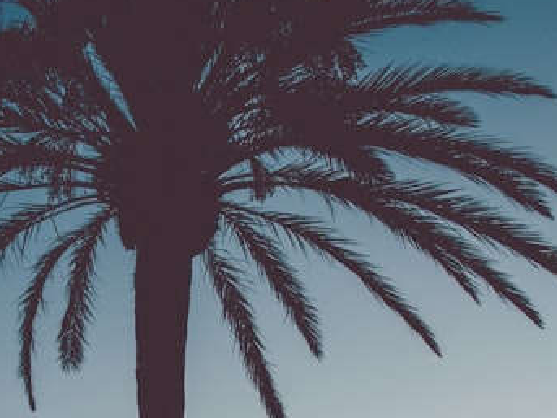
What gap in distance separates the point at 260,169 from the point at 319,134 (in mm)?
1952

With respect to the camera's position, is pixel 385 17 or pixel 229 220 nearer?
pixel 385 17

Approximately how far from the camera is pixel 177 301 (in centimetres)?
1114

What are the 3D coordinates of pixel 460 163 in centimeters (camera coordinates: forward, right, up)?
(1226, 206, 51)

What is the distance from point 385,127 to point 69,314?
684cm

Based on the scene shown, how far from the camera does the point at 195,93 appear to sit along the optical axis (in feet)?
38.3

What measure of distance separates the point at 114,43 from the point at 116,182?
154 centimetres

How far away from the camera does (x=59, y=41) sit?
1140 cm

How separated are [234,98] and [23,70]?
237 cm

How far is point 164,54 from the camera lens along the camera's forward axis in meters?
11.3

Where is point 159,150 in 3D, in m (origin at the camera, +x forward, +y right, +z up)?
(11.04, -1.27, 0.62)

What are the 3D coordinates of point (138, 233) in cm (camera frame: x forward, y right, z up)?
(1142, -155, -27)

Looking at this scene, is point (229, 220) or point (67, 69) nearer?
point (67, 69)

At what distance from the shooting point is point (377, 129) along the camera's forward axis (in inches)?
455

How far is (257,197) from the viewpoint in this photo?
13264mm

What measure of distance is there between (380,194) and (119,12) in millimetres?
3747

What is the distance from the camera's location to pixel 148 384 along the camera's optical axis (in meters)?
10.9

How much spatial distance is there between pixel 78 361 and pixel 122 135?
604cm

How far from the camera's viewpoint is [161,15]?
36.9ft

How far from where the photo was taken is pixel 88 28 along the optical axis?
1143 cm

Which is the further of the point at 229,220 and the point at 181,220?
the point at 229,220
